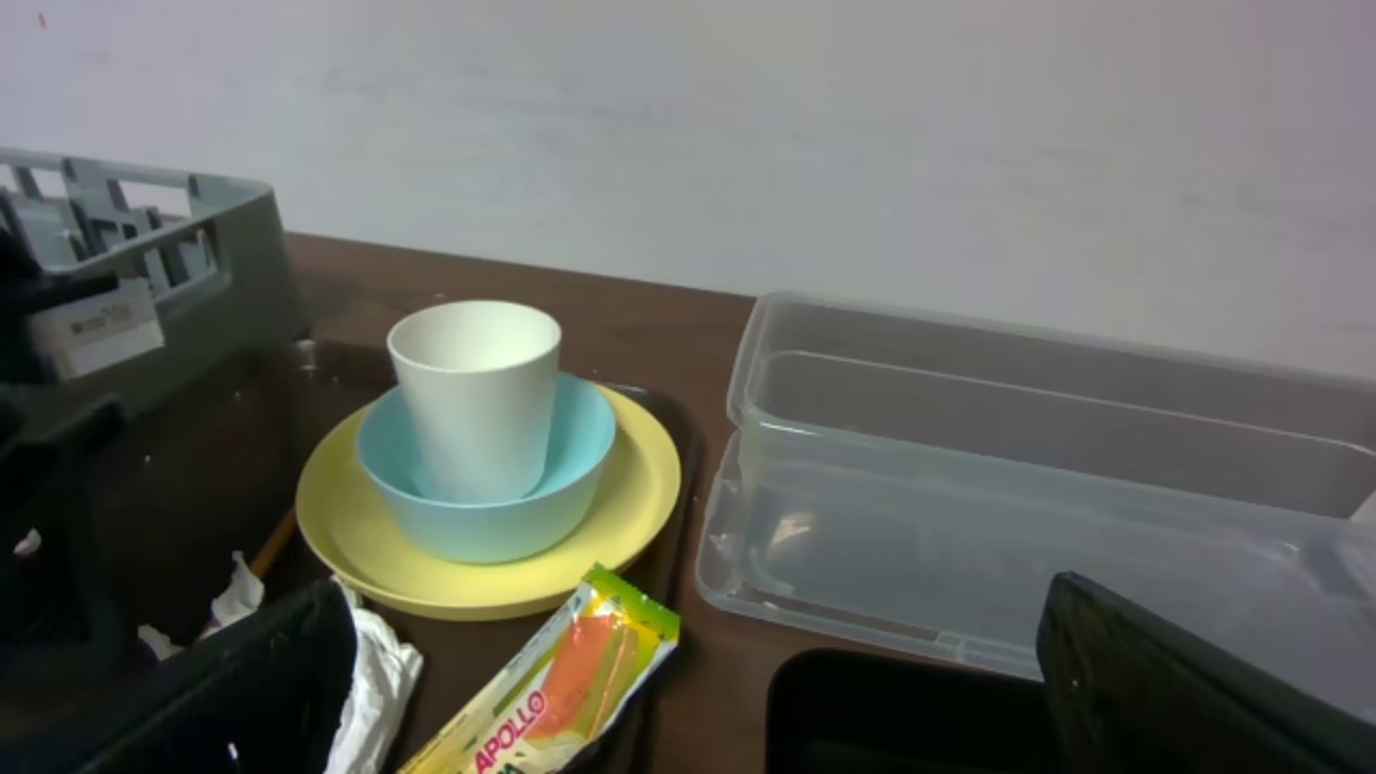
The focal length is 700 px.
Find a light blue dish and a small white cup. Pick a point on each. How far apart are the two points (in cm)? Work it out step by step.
Light blue dish: pixel (489, 534), depth ≈ 30.1 cm
Small white cup: pixel (476, 347), depth ≈ 34.4 cm
Difference across the image ≈ 8.5 cm
Depth difference = 34.4 - 30.1 = 4.3 cm
Straight-line distance = √(difference across the image² + depth difference²) = √(8.5² + 4.3²) = 9.5 cm
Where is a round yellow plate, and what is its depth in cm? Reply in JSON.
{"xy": [433, 588], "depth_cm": 30.1}
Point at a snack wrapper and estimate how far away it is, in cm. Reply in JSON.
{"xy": [551, 701], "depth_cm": 24.7}
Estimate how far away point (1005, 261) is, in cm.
55.4
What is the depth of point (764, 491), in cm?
27.8
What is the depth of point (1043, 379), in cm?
35.5
